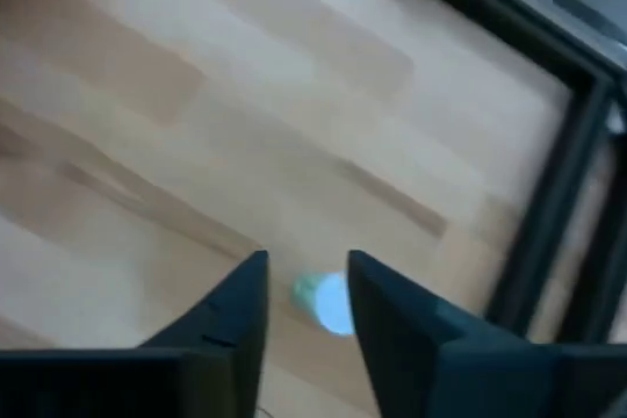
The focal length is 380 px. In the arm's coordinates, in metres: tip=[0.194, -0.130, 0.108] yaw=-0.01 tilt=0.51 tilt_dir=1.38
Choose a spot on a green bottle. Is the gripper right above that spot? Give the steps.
Green bottle: at (324, 303)
Where the gripper would land: (276, 270)
Gap right in the image ≈ 0.018 m
Gap up in the image ≈ -0.015 m
Image right, in the arm's axes = (cos(yaw), sin(yaw)) = (cos(-0.01), sin(-0.01)) = (1.000, -0.010)
Image up, in the arm's axes = (-sin(yaw), cos(yaw)) = (0.010, 1.000)
Move = gap right × image right + gap up × image up = 0.018 × (1.000, -0.010) + (-0.015) × (0.010, 1.000) = (0.018, -0.015) m
New position = tip + move = (0.194, -0.130) + (0.018, -0.015) = (0.212, -0.145) m
Length of the move = √(0.018² + (-0.015)²) = 0.023 m
Lined up (within 0.02 m)? 0.023 ≥ 0.02, so no
